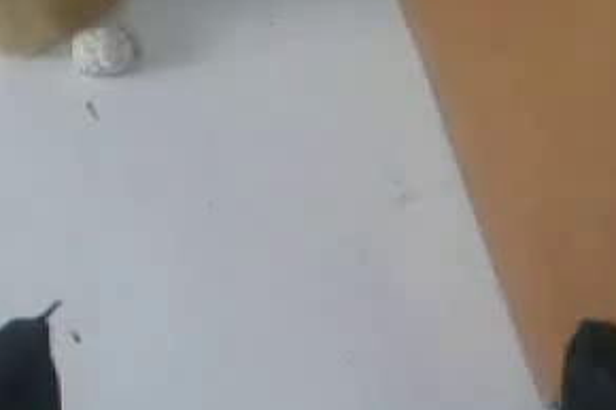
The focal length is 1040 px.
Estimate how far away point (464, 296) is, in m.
0.32
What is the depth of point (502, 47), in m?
0.29
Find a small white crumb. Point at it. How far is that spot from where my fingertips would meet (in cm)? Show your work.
Where the fingertips would meet: at (316, 395), depth ~ 12.0 cm
Small white crumb: at (103, 52), depth ~ 33.8 cm
Forward = object depth - fingertip depth = 33.8 - 12.0 = 21.8 cm
Right of the fingertips ~ -6.6 cm
Down from the fingertips ~ -5.3 cm
Straight-line distance = sqrt(forward**2 + right**2 + down**2) = sqrt(21.8**2 + (-6.6)**2 + (-5.3)**2) = 23.4 cm
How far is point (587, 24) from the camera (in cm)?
23.9
